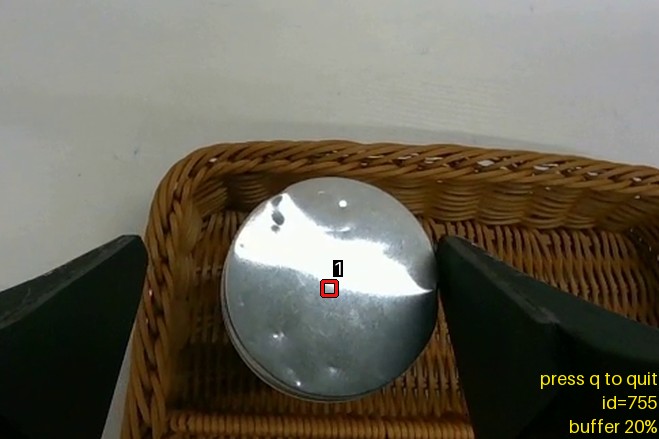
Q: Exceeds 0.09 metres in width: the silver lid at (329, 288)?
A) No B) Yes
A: A
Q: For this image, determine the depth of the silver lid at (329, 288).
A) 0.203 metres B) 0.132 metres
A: B
